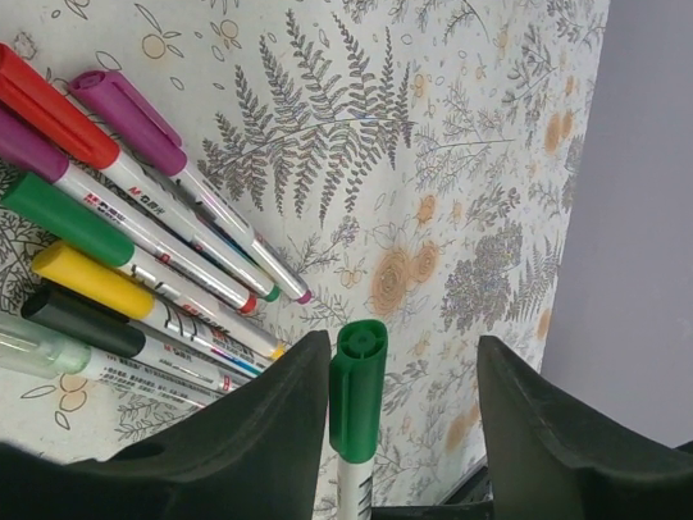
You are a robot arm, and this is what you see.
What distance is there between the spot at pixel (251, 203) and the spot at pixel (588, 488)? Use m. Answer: 0.216 m
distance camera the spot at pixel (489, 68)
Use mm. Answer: 396 mm
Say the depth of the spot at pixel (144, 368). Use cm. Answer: 22.4 cm
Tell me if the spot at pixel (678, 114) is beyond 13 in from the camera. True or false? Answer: true
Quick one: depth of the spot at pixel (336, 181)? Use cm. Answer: 29.2 cm
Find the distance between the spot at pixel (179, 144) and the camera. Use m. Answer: 0.206 m
